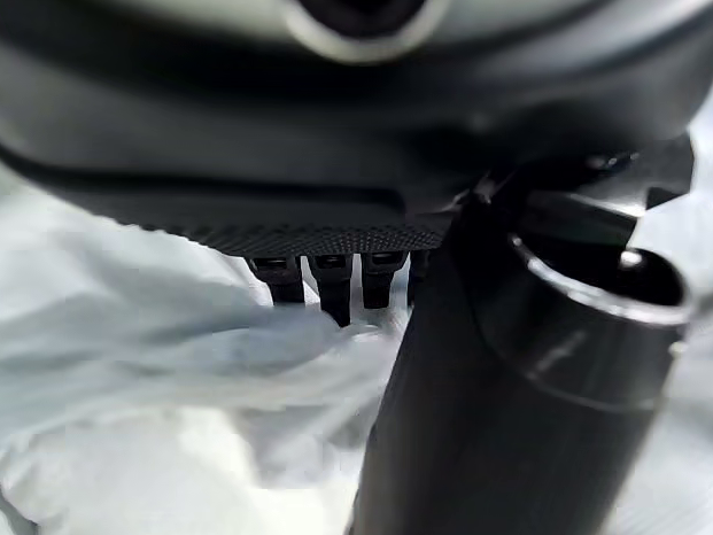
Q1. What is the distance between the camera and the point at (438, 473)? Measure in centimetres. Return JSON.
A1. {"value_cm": 7.5}

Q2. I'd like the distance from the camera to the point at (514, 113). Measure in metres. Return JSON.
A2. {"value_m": 0.051}

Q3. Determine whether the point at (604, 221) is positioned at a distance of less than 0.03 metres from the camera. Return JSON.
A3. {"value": false}

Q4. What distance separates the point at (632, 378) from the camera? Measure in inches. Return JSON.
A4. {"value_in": 2.1}

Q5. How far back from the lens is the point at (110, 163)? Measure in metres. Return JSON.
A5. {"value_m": 0.063}

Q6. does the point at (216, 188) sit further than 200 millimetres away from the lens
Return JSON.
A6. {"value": false}

